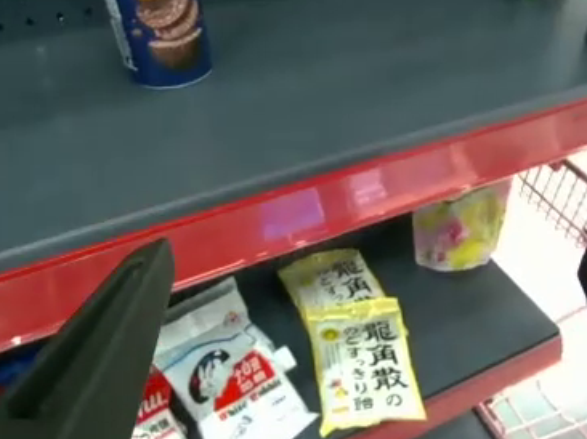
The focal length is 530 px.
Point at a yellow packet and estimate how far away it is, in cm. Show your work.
Position in the image: (368, 386)
Opposite edges: (316, 372), (409, 357)
Apparent span = √((409 − 316)² + (372 − 357)²) = 94 px
Actual span ≈ 12.6 cm
Depth = focal length × actual span / apparent span = 530 × 12.6 / 94 = 71.0 cm
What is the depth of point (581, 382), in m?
1.296
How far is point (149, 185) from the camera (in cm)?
31.7
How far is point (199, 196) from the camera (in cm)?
30.9
